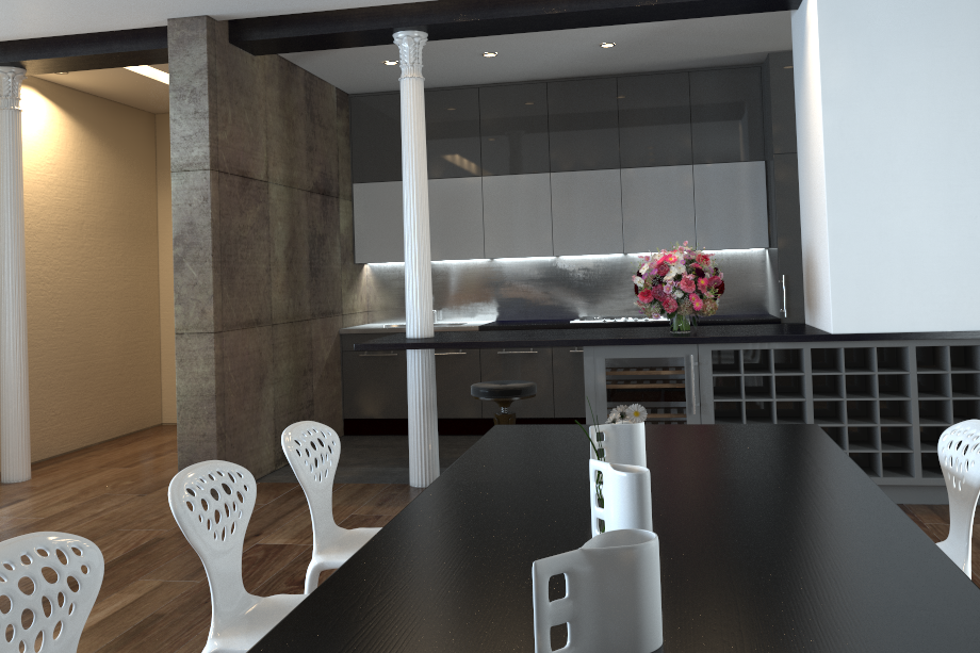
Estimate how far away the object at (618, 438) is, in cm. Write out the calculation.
Endpoints: (620, 404), (620, 464)
Real size ≈ 15.6 cm
Size in the image = 464 - 404 = 60 px
Focal length ≈ 940 px
Depth = focal length × real size / size in the image = 940 × 15.6 / 60 = 244.4 cm
